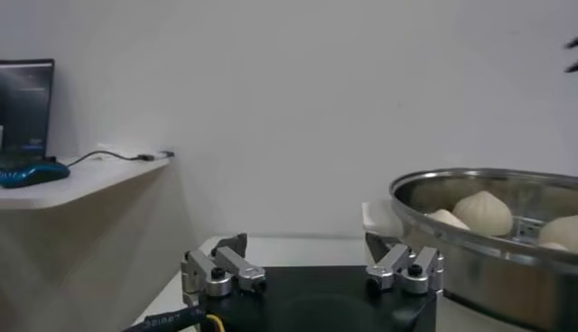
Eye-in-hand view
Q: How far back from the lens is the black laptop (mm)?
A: 726 mm
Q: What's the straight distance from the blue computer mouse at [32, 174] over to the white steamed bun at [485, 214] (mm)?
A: 688 mm
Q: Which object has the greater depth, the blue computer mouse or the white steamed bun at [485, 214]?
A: the blue computer mouse
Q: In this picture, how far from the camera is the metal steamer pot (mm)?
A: 240 mm
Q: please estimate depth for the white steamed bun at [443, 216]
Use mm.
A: 354 mm
